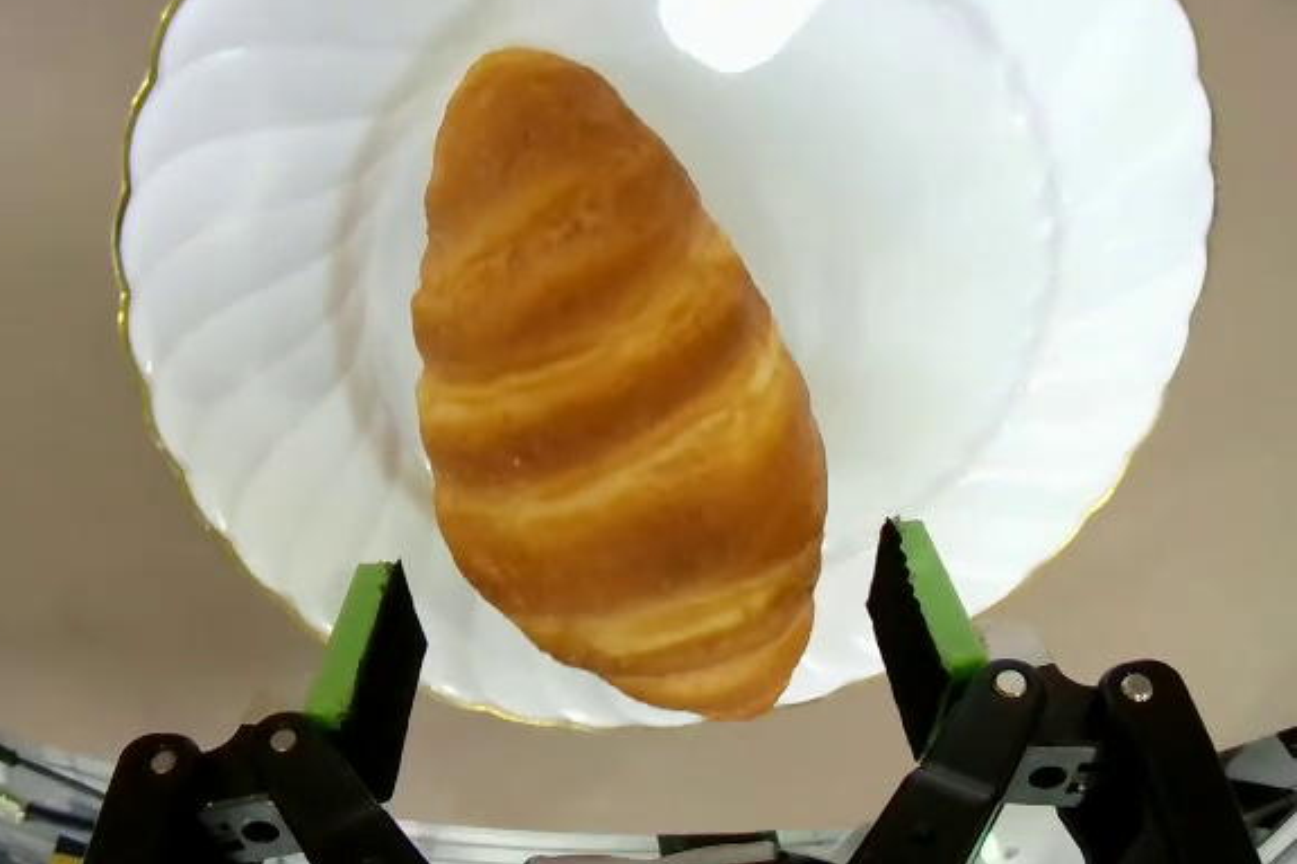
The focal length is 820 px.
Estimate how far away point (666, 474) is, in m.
0.119
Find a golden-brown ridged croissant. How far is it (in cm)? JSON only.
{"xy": [623, 443], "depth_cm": 11.9}
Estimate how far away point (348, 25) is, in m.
0.117
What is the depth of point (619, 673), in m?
0.138
